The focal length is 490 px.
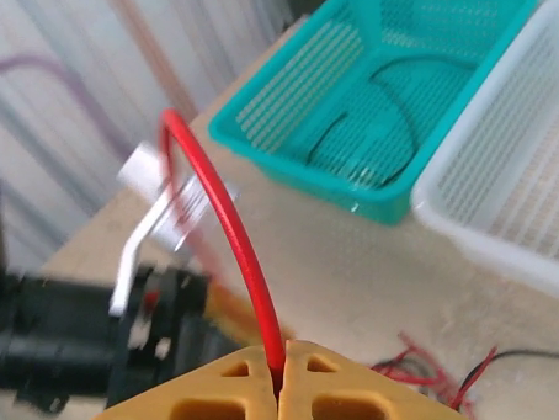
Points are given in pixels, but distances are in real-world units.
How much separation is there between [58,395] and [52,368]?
1.6cm

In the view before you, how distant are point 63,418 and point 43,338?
1.212 feet

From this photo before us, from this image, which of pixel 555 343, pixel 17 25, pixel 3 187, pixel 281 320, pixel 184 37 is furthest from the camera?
pixel 184 37

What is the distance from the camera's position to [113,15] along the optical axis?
68.5cm

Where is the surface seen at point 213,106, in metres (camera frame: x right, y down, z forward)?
(-0.106, -0.167, 0.778)

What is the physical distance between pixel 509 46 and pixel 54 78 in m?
0.574

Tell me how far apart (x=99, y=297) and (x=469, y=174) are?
1.210 ft

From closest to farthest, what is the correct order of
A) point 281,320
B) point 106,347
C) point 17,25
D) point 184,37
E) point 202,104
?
point 106,347 < point 281,320 < point 17,25 < point 184,37 < point 202,104

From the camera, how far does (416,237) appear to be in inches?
20.47

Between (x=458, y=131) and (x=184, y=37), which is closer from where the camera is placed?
(x=458, y=131)

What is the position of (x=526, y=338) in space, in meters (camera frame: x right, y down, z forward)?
(0.216, 0.112, 0.425)

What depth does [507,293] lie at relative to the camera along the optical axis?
45.4cm

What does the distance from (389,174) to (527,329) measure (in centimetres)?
22.6

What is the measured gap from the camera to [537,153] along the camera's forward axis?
527 millimetres

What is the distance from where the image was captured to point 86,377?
0.721 ft

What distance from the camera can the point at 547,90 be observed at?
0.544 m

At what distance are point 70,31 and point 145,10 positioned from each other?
121mm

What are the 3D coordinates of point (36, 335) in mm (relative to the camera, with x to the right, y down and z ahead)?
(-108, 56, 216)

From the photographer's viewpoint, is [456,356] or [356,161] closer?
[456,356]

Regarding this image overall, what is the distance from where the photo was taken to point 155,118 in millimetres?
802

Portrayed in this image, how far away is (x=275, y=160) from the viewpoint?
0.505 metres

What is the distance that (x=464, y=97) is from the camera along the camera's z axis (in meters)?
0.475

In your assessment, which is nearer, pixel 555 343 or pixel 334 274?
pixel 555 343
